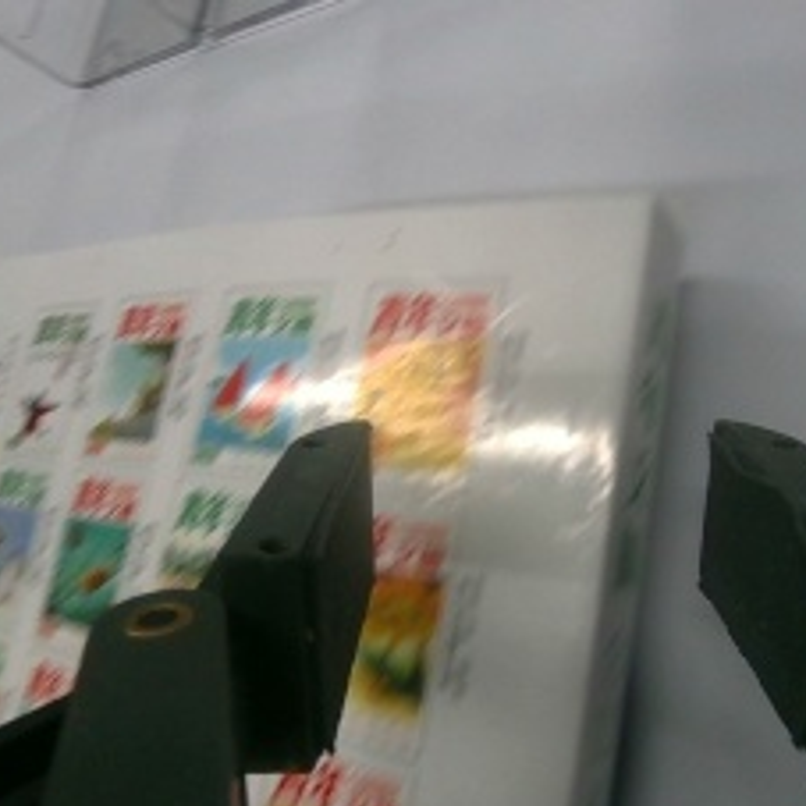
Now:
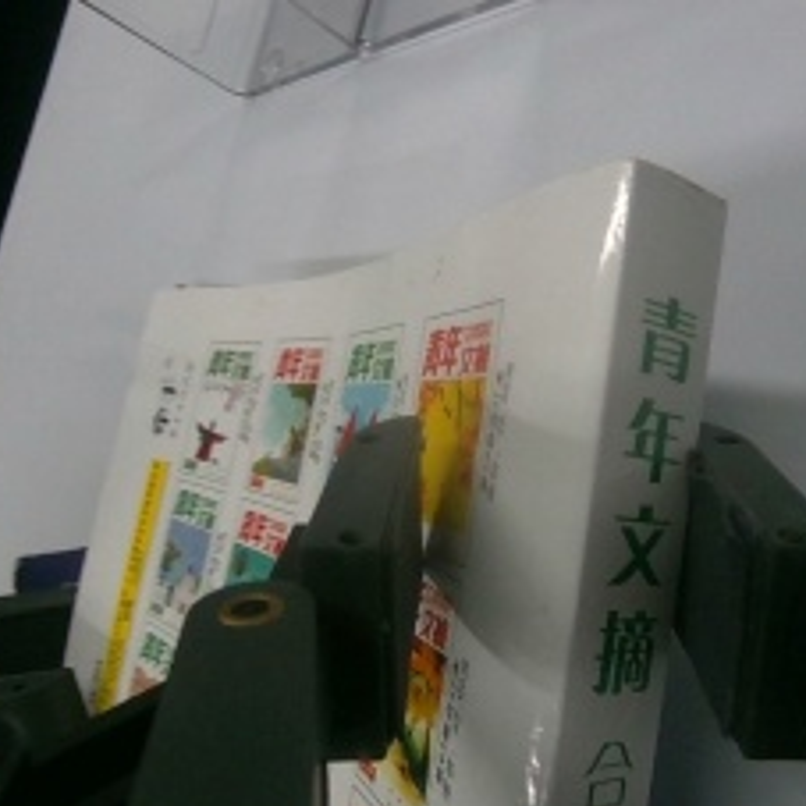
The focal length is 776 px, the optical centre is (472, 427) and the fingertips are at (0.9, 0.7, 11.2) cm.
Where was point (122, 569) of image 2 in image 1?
out of view
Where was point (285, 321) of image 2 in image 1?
[132, 277]
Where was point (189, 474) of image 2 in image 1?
[13, 452]
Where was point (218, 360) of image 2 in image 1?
[47, 327]
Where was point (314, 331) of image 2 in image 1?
[172, 285]
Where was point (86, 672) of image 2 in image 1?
out of view
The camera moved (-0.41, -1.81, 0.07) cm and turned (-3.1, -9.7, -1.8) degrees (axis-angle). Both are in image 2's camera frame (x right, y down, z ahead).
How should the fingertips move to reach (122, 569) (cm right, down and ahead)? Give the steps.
In image 1: out of view, so can't triangulate
Estimated depth ≈ 20.3 cm
Right of the camera = (x - centre x) · depth / focal length = (122 - 472) · 20.3 / 776 = -9.2 cm
Down from the camera = (y - centre y) · depth / focal length = (569 - 427) · 20.3 / 776 = 3.7 cm
Offset = (right, down, depth) - fingertips = (-9.2, 3.7, 20.3) - (0.9, 0.7, 11.2) = (-10.1, 3.0, 9.1) cm
Would the fingertips close on that exact spot? no
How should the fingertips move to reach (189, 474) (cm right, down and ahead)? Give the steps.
In image 1: (13, 452)
Lens distortion: small
With the camera's turn undone = (13, 452) rotated by (3.1, 9.7, 1.8) degrees = (176, 398)
Parallax in y = 398 - 474 = -76 px
Pixels from centre = 398 - 427 = -29 px
Depth = (focal length · move down - pixels from centre · move ahead) / parallax = (776 · (-1.81) - (-29) · 0.07) / (-76) = (-1404.56 - (-2.03)) / (-76) = -1402.53 / (-76) = 18.5 cm
Right of the camera = (x - centre x) · depth / focal length = (189 - 472) · 18.5 / 776 = -6.7 cm
Down from the camera = (y - centre y) · depth / focal length = (474 - 427) · 18.5 / 776 = 1.1 cm
Offset = (right, down, depth) - fingertips = (-6.7, 1.1, 18.5) - (0.9, 0.7, 11.2) = (-7.6, 0.4, 7.3) cm
Would the fingertips close on that exact spot? no
